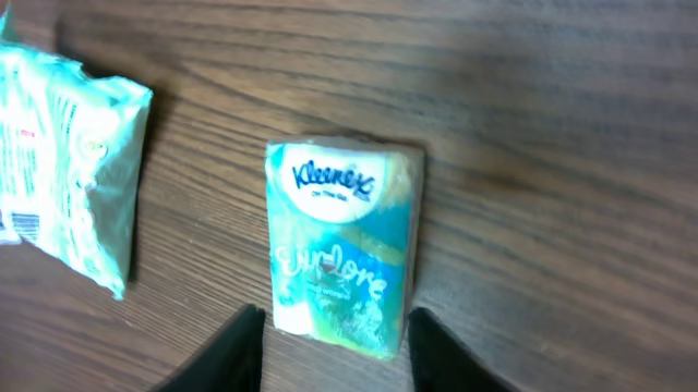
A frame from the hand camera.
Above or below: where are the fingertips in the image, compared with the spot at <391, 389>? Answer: The fingertips appear above the spot at <391, 389> in the image.
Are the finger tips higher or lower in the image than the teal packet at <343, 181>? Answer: In the image, the finger tips appear lower than the teal packet at <343, 181>.
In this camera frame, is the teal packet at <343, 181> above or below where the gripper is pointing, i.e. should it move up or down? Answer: That's a move up.
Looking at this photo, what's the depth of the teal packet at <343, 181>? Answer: Somewhere near 10.9 centimetres.
